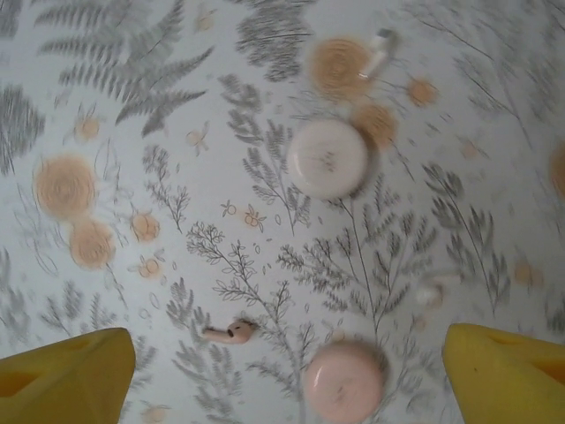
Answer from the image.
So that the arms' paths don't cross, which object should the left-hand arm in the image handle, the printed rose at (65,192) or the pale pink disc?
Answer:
the printed rose
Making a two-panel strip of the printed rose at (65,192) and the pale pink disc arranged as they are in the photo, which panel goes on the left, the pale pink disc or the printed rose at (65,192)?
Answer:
the printed rose
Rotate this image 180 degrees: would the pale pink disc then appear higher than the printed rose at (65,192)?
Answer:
yes
